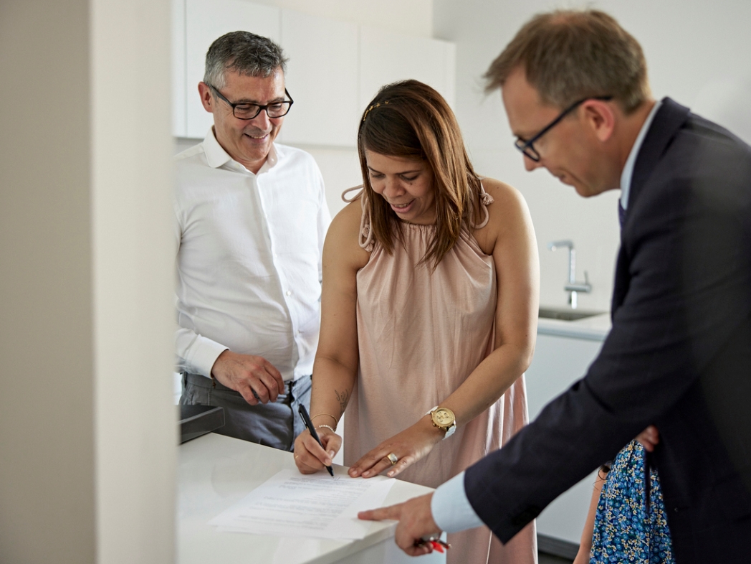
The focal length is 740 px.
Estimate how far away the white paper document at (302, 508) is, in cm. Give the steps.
Opposite edges: (209, 522), (395, 480)
Real size: about 29.5 cm
Size in pixels = sqrt((395 - 209)^2 + (522 - 480)^2) = 191 px
Depth = focal length * real size / size in pixels = 740 * 29.5 / 191 = 114.3 cm
